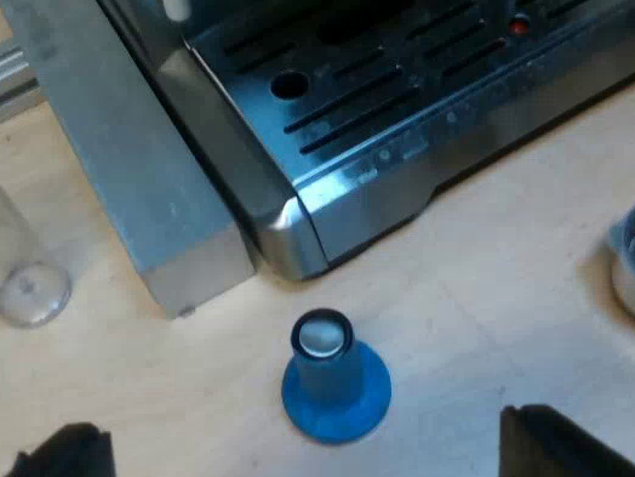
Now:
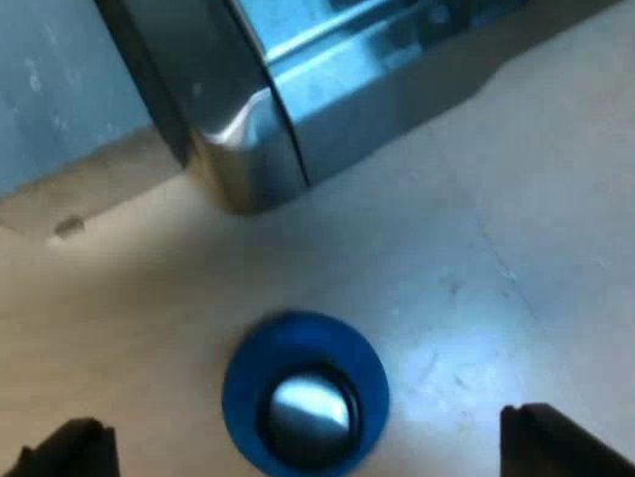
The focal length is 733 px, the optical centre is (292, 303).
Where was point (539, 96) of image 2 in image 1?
[470, 212]
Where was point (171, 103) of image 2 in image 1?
[245, 213]
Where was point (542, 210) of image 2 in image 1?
[481, 273]
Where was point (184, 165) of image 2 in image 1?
[256, 267]
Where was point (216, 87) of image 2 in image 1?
[268, 201]
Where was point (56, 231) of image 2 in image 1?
[180, 314]
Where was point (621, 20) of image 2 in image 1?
[515, 167]
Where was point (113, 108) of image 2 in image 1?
[214, 217]
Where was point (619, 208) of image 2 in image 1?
[531, 267]
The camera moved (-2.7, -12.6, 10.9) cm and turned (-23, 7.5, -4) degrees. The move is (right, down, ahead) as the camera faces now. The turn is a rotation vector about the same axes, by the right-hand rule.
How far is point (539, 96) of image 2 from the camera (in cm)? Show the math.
Same point in image 1: (470, 212)
Lens distortion: small
With the camera's turn undone = (470, 212) rotated by (23, -7.5, 4) degrees = (405, -103)
Disparity in y = -103 - 96 = -199 px
Pixels from centre = -103 - 303 = -406 px
Depth = (focal length * move down - pixels from centre * move ahead) / disparity = (733 * (-12.6) - (-406) * 10.9) / (-199) = (-9235.8 - (-4425.4)) / (-199) = -4810.4 / (-199) = 24.2 cm
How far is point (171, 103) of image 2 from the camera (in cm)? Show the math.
Same point in image 1: (245, 213)
Lens distortion: small
With the camera's turn undone = (245, 213) rotated by (23, -7.5, 4) degrees = (151, -133)
Disparity in y = -133 - 103 = -236 px
Pixels from centre = -133 - 303 = -436 px
Depth = (focal length * move down - pixels from centre * move ahead) / disparity = (733 * (-12.6) - (-436) * 10.9) / (-236) = (-9235.8 - (-4752.4)) / (-236) = -4483.4 / (-236) = 19.0 cm
